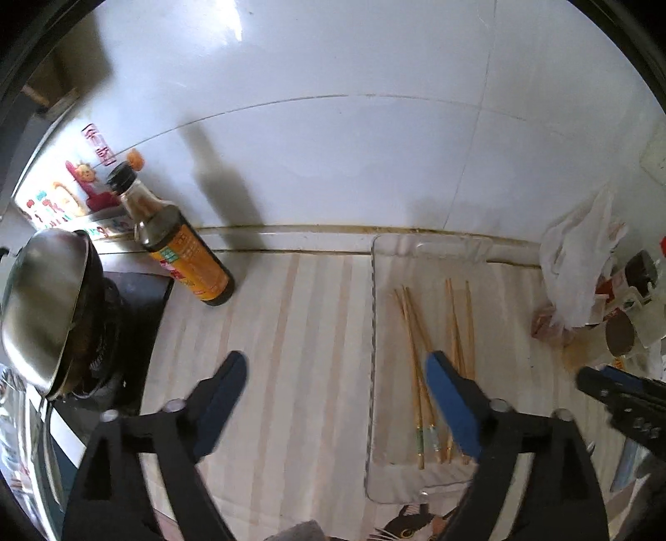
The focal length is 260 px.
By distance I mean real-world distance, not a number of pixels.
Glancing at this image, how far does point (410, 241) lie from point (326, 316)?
0.494ft

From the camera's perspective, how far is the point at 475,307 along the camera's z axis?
1.016 ft

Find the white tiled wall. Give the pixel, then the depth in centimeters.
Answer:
(333, 146), 22.9 centimeters

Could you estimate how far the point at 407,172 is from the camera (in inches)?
9.73

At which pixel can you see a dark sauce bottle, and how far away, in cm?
(183, 254), 24.9 cm

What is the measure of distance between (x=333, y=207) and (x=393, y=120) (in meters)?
0.139

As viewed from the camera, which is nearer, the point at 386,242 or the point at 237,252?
the point at 386,242

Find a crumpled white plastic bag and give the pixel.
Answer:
(583, 258)

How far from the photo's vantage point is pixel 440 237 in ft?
1.050

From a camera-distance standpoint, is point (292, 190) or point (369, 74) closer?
point (369, 74)

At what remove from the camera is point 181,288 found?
374 mm

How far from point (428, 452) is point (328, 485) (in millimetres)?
122

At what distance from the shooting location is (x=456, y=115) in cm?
17.5

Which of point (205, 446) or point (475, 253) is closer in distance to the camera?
point (205, 446)

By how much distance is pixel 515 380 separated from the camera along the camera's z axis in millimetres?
258

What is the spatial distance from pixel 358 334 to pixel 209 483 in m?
0.293

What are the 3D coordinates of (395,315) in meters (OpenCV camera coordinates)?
(0.076, 0.042, 0.317)

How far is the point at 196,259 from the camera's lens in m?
0.270

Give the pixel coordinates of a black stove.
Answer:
[121,333]

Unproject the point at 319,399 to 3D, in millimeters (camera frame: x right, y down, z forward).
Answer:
(-20, 138, 280)

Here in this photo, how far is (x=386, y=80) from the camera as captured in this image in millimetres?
159

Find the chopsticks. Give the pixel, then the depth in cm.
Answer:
(422,327), 30.6 cm

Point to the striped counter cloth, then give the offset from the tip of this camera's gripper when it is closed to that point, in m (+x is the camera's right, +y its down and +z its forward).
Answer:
(291, 333), offset (-0.056, 0.031, 0.192)
